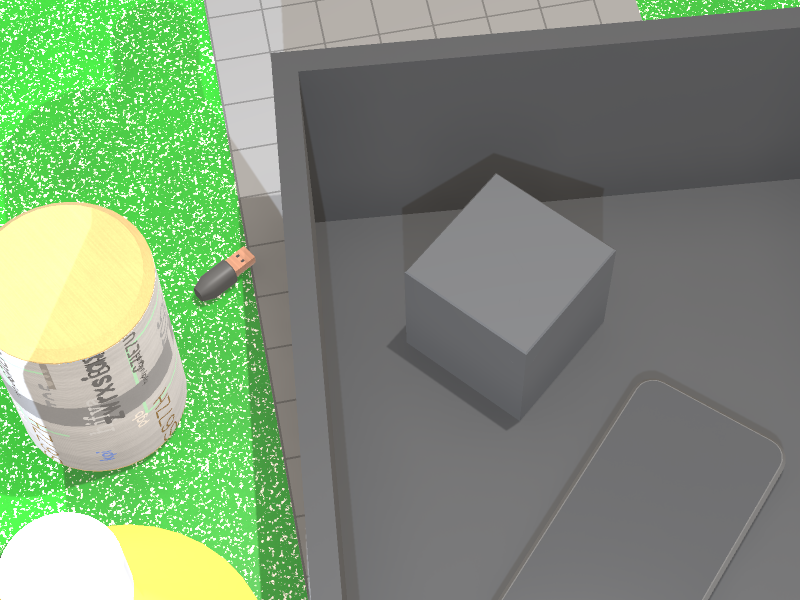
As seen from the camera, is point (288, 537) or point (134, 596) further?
point (288, 537)

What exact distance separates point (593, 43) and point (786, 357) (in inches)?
6.76

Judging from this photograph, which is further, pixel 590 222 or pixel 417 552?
pixel 590 222

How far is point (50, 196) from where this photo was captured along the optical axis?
2.736 ft

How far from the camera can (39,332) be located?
67.1 centimetres

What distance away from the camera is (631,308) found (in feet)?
2.60

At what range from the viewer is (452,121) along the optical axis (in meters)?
0.76

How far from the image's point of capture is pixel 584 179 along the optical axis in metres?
0.81

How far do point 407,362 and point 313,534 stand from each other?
6.99 inches

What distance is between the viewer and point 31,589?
40.7 cm

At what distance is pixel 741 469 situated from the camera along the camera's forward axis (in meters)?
0.74

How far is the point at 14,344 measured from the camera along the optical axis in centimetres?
67.0

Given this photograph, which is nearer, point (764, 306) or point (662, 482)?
point (662, 482)

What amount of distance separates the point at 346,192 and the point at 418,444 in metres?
0.12

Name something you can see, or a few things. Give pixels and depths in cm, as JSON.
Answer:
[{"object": "can", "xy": [87, 337], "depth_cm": 67.0}]

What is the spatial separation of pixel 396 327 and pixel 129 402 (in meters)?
0.14

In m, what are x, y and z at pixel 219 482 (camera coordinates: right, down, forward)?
(-0.079, 0.080, 0.758)

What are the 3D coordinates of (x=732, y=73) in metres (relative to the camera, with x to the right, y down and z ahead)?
(0.143, -0.097, 0.747)
